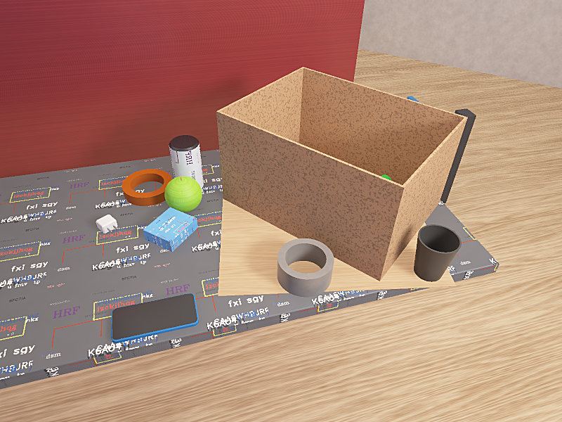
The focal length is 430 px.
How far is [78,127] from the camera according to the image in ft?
3.966

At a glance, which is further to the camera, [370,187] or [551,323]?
[551,323]

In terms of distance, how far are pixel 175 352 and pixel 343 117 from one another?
1112mm

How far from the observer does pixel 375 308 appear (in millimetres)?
1808

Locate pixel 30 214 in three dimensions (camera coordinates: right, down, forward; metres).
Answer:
(-0.544, 0.008, 0.931)

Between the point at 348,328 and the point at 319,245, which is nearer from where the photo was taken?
the point at 319,245

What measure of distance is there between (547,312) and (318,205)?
1.526m

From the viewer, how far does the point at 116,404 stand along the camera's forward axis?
147.1cm

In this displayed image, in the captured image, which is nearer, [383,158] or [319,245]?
[319,245]

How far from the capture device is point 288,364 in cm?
160.0

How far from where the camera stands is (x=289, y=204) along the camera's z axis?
0.854 metres

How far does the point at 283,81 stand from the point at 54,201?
23.08 inches

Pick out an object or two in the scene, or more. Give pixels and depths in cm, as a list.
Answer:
- charger (107, 224): 88.3 cm
- can (186, 157): 93.5 cm
- phone (153, 318): 72.5 cm
- cup (432, 259): 76.6 cm

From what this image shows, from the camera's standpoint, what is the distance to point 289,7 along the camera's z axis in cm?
116.9

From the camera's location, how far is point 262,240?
88.7 cm

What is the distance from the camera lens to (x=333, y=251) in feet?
2.777

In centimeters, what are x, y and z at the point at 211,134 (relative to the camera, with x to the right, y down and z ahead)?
(-21.7, -23.9, 134.4)

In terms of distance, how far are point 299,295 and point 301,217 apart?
160 mm
